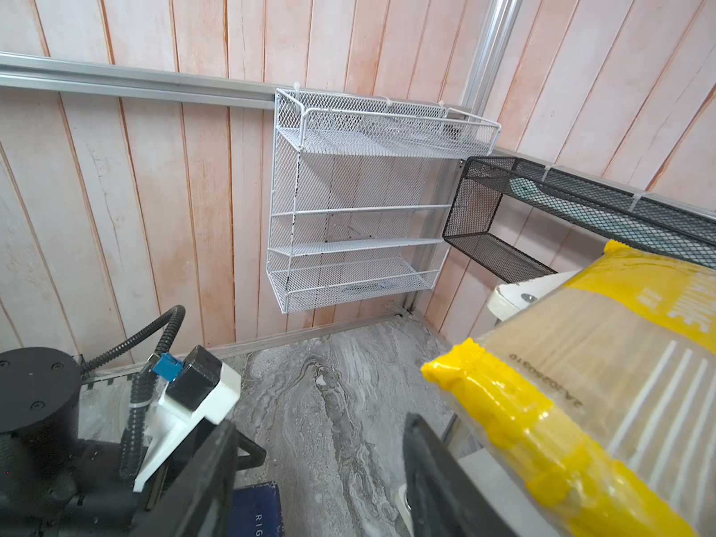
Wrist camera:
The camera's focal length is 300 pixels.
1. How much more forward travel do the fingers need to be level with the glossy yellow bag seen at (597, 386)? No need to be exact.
Around 2cm to go.
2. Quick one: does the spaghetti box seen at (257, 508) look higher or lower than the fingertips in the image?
The spaghetti box seen at (257, 508) is lower in the image.
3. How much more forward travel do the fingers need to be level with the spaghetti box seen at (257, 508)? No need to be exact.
Around 12cm to go.
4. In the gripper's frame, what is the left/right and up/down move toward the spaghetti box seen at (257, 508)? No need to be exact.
To line the gripper up with the spaghetti box seen at (257, 508) in its own frame, it should move 6cm to the left and 28cm down.
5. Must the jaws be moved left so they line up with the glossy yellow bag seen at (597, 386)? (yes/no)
no
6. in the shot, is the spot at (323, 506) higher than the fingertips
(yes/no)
No.
